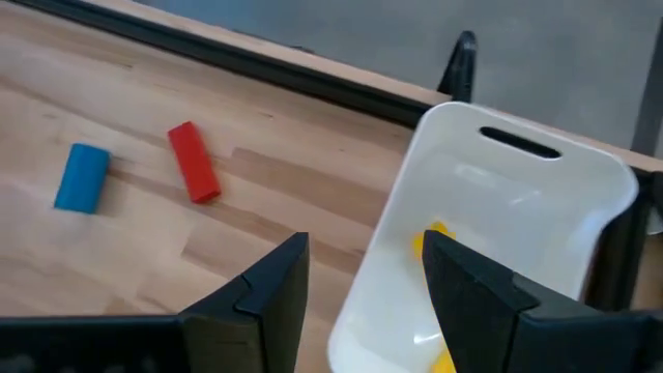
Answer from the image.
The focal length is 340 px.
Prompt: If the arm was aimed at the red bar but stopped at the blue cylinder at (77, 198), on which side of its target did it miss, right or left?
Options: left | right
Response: left

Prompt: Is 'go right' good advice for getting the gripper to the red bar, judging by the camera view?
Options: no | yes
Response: no

